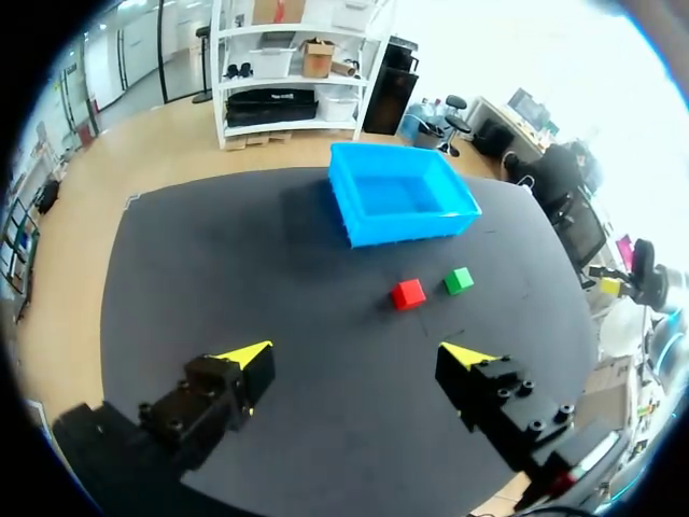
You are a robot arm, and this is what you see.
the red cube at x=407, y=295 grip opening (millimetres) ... 41
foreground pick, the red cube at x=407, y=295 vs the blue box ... red cube
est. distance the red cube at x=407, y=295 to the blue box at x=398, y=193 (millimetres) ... 214
